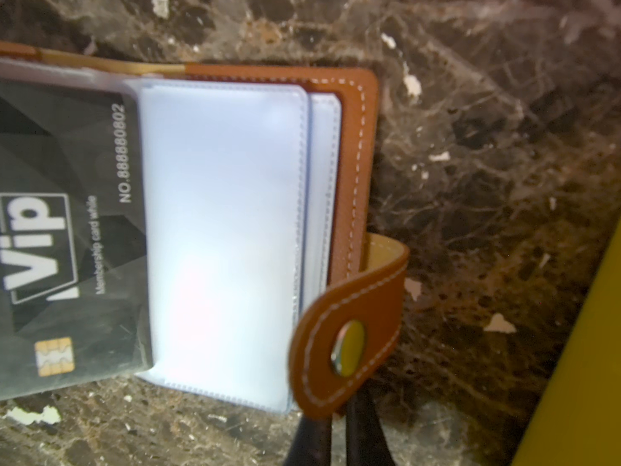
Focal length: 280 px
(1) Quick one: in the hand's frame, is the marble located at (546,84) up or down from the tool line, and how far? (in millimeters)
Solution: 85 mm up.
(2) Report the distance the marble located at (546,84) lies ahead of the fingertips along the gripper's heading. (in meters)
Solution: 0.018 m.
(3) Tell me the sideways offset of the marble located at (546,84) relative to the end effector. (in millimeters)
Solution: 55 mm right.
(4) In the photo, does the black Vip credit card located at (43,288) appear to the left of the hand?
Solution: Yes.
